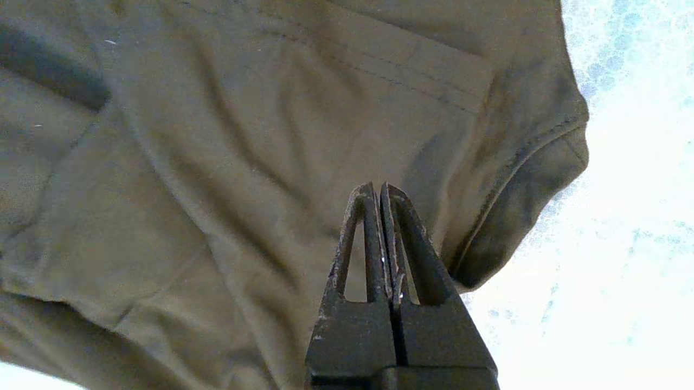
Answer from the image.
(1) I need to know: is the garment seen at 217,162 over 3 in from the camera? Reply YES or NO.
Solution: YES
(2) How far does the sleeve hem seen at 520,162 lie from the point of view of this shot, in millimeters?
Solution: 164 mm from the camera.
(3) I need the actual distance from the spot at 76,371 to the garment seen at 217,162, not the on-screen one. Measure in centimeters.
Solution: I get 12.4 cm.
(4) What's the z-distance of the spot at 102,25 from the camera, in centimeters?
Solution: It's roughly 14.8 cm from the lens.
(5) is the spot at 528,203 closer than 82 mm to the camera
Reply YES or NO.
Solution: NO
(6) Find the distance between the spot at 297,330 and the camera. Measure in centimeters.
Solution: It's about 17.7 cm away.
